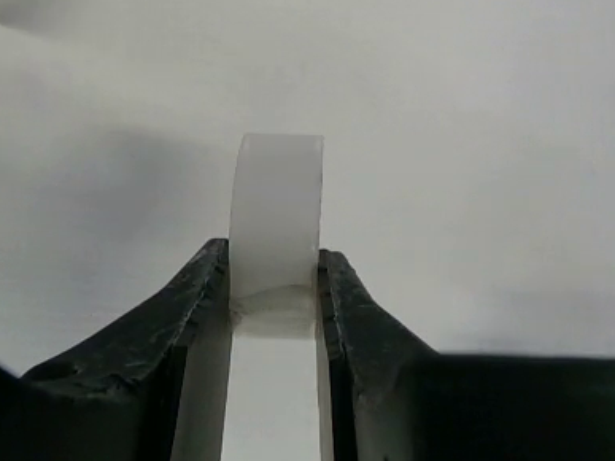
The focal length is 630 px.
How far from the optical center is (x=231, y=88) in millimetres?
300

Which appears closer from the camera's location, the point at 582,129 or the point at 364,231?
the point at 364,231

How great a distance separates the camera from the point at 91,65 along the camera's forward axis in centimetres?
25.7

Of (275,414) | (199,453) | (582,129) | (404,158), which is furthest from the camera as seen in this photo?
(582,129)

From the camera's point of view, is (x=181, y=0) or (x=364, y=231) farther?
(x=364, y=231)

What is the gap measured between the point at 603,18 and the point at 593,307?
0.25 meters

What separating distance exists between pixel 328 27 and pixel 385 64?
47 mm

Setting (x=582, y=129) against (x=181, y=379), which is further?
(x=582, y=129)

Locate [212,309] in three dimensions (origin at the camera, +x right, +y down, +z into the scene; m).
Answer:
(-0.017, 0.014, 0.113)

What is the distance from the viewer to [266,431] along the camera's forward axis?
1.143 feet

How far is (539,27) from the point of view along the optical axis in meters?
0.45

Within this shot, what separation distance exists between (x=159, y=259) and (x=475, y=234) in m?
0.24

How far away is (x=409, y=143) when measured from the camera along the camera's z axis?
382 mm

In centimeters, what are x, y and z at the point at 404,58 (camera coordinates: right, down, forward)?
(5.8, -10.3, 36.8)

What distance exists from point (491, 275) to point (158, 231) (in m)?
0.26

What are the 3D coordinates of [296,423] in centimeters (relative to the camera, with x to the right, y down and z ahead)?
(-0.6, 10.9, 36.1)

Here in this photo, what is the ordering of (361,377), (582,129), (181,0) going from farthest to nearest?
(582,129)
(181,0)
(361,377)

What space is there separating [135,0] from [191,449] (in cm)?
22.0

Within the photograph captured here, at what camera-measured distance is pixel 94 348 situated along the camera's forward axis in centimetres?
8.6

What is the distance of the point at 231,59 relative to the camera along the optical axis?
29.7 cm

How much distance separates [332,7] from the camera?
1.080ft

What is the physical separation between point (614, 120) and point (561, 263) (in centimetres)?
13.6

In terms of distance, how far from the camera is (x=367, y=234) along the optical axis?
0.37 metres
